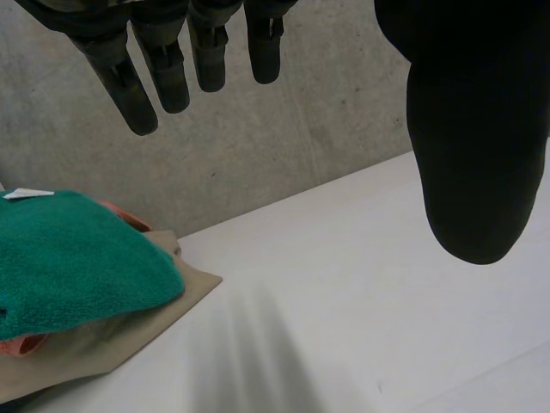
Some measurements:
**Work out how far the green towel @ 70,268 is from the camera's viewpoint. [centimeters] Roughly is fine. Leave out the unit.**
29

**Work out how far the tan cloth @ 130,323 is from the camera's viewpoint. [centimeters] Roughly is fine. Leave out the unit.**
35

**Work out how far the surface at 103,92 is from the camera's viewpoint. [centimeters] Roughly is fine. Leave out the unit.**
61

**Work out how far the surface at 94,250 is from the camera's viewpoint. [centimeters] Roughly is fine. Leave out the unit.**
34

